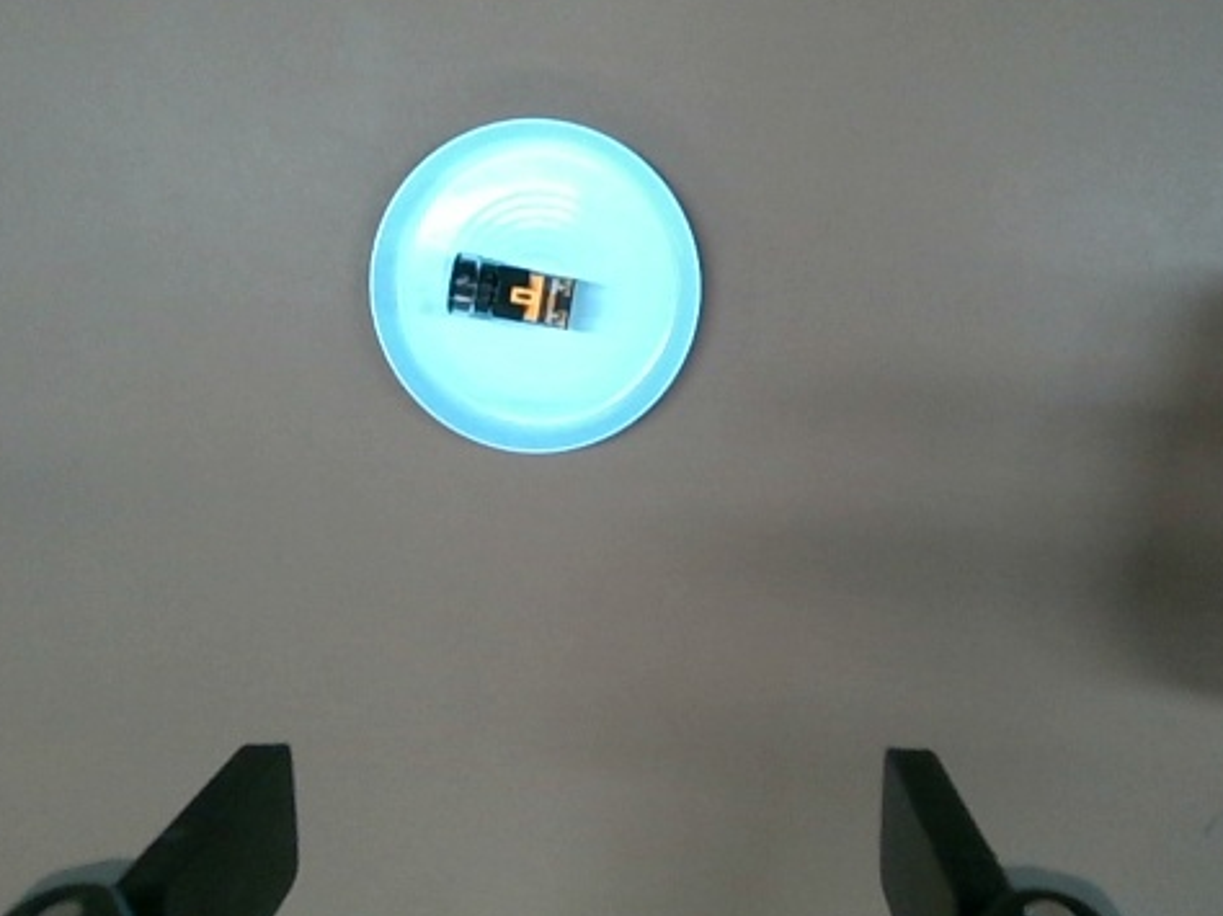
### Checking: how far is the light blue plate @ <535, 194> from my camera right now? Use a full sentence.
The range from the camera to the light blue plate @ <535, 194> is 56.4 centimetres.

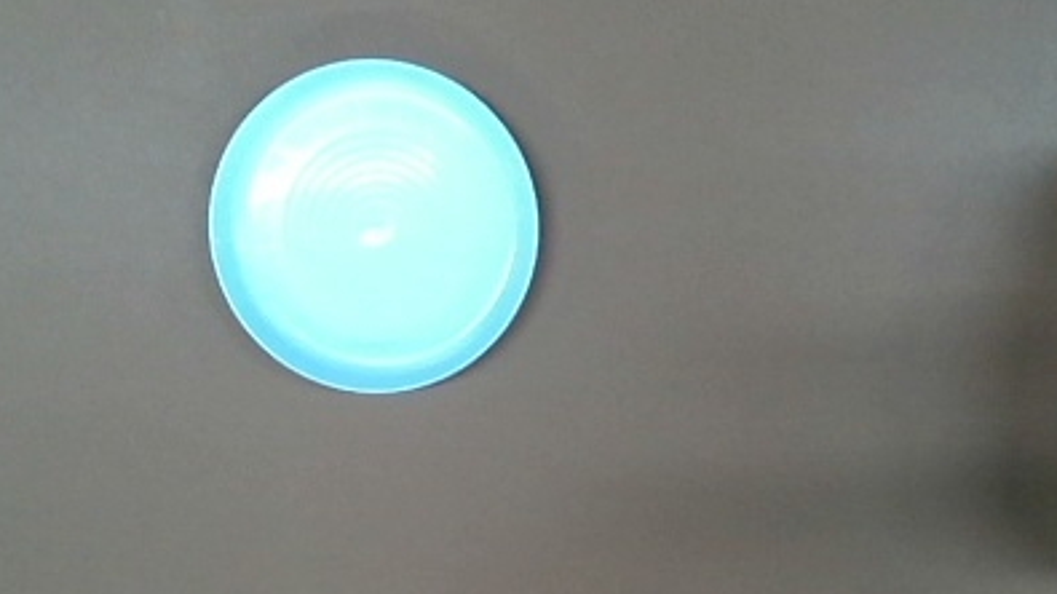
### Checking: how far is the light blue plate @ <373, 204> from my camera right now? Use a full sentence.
The range from the camera to the light blue plate @ <373, 204> is 59.2 centimetres.

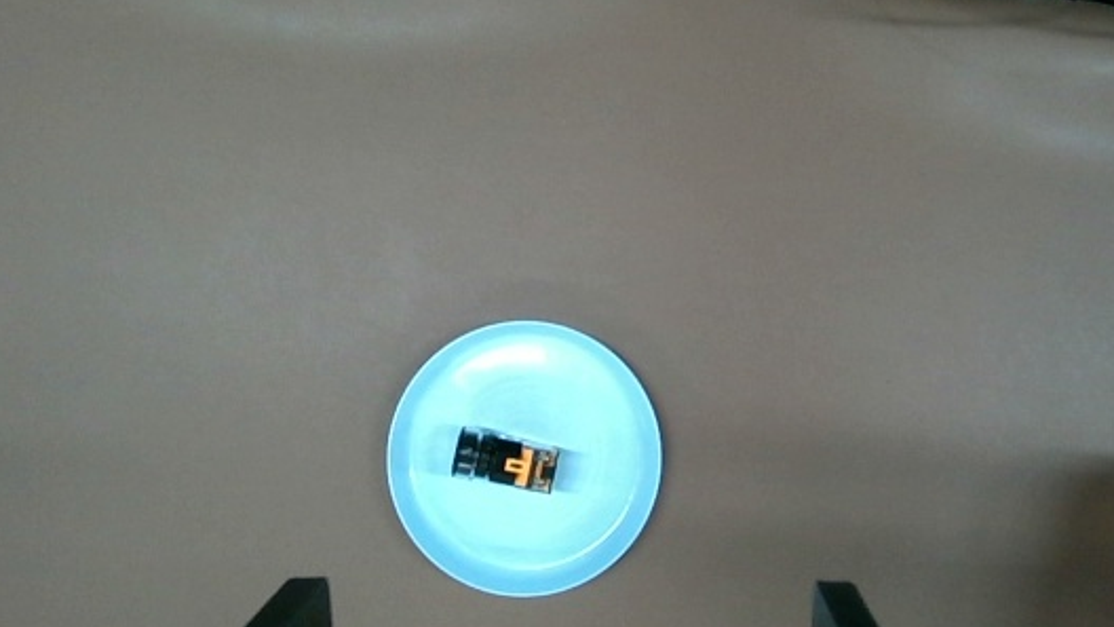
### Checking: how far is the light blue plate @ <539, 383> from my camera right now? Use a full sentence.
The range from the camera to the light blue plate @ <539, 383> is 56.9 centimetres.

